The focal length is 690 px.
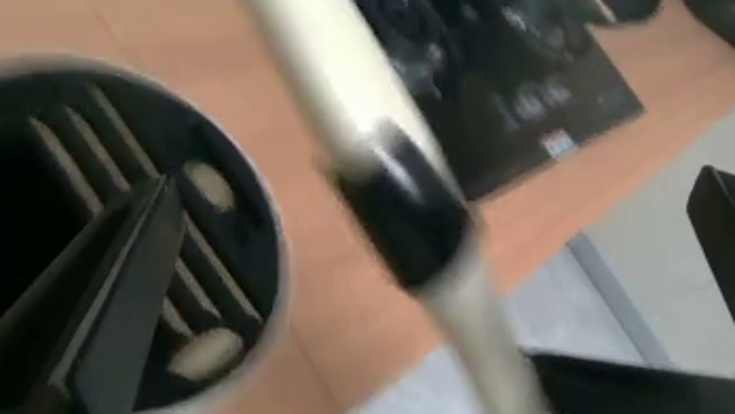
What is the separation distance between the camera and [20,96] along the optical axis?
0.246 meters

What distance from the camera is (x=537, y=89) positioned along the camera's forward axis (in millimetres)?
855

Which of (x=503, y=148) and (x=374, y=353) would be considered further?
(x=503, y=148)

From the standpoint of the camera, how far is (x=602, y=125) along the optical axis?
0.933m

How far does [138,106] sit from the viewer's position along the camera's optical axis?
0.277 meters

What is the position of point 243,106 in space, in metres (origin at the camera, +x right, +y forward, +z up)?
(-0.109, 0.613, 0.088)

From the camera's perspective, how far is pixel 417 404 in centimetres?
164.7

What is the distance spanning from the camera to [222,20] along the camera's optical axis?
66.4 centimetres

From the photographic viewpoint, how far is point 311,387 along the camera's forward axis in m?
0.514

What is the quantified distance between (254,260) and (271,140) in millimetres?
349

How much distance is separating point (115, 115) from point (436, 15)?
538mm

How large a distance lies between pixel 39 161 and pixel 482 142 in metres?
0.531

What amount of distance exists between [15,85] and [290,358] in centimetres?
31.5

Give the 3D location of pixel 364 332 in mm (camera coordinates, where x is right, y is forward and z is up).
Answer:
(-3, 578, -106)

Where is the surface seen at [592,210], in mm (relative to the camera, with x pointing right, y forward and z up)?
(269, 816, -4)

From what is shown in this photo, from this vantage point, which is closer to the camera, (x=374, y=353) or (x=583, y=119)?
(x=374, y=353)

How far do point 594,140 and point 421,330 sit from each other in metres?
0.428

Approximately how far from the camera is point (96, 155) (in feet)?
0.837

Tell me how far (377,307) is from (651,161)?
1.918 ft

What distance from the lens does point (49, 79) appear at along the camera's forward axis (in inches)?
10.07
